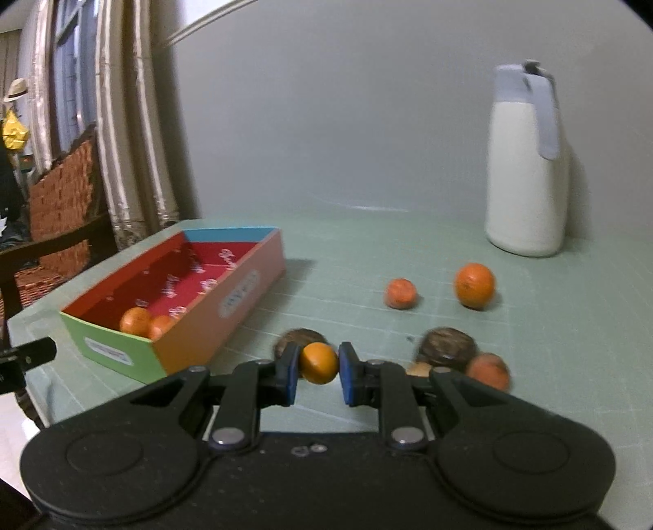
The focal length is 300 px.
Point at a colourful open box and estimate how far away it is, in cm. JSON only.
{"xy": [229, 281], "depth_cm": 27.3}
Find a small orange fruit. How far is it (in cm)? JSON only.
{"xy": [319, 362], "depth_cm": 12.2}
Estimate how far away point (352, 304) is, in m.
0.31
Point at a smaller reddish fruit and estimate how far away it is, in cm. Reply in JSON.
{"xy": [401, 293], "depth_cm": 28.5}
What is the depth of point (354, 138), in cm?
52.7
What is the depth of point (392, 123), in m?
0.48
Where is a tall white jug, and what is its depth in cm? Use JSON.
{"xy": [527, 179], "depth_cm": 30.8}
